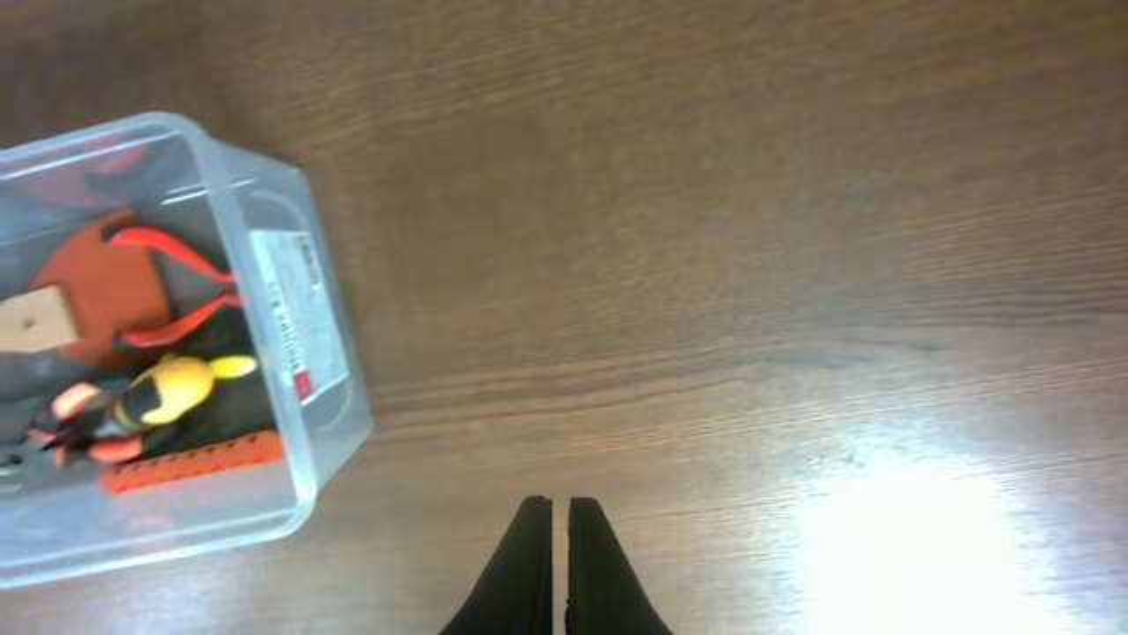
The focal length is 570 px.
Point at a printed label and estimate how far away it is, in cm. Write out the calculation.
Location: (288, 263)
Opposite edges: (279, 232), (324, 390)
Size in the image = sqrt((324 - 279)^2 + (390 - 232)^2) = 164 px
True size ≈ 7.9 cm
Distance = focal length * true size / size in the image = 570 * 7.9 / 164 = 27.5 cm
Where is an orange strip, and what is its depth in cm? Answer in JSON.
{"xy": [252, 450], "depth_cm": 33.3}
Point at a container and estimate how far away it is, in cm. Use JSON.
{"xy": [224, 196], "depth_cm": 23.6}
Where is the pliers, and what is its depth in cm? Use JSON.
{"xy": [134, 235], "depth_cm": 32.7}
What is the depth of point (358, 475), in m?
0.353
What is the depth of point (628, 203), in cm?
31.5
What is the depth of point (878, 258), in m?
0.308
